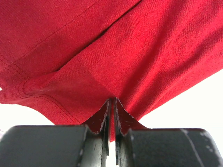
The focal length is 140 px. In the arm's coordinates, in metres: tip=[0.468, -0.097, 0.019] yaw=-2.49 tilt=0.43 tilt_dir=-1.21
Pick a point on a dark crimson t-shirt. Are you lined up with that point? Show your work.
Dark crimson t-shirt: at (122, 52)
Spot straight below the gripper: (111, 101)
Error right in the image ≈ 0.008 m
Error up in the image ≈ 0.055 m
Image right, in the arm's axes = (cos(yaw), sin(yaw)) = (cos(-2.49), sin(-2.49)) = (-0.795, -0.606)
Image up, in the arm's axes = (-sin(yaw), cos(yaw)) = (0.606, -0.795)
Move = error right × image right + error up × image up = 0.008 × (-0.795, -0.606) + 0.055 × (0.606, -0.795) = (0.027, -0.049) m
Goal = tip + move = (0.468, -0.097) + (0.027, -0.049) = (0.495, -0.146) m
Distance to move = √(0.027² + (-0.049)²) = 0.056 m
Lined up (within 0.02 m)? 0.056 ≥ 0.02, so no
